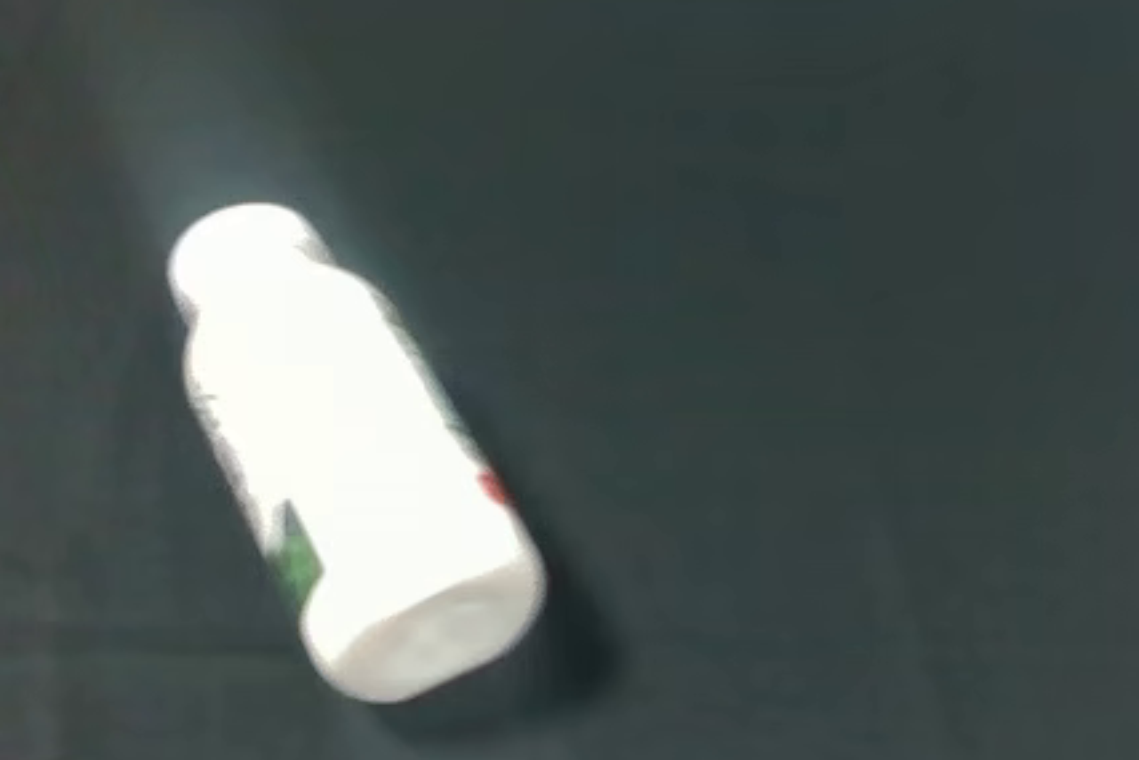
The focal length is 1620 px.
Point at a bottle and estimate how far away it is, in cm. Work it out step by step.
Location: (398, 553)
Edge pixels: (235, 492), (440, 395)
Size in pixels = √((440 - 235)² + (492 - 395)²) = 227 px
Real size ≈ 5.6 cm
Depth = focal length · real size / size in pixels = 1620 · 5.6 / 227 = 40.0 cm
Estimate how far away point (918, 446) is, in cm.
44.6
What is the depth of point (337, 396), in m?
0.398
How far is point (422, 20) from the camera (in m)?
0.571
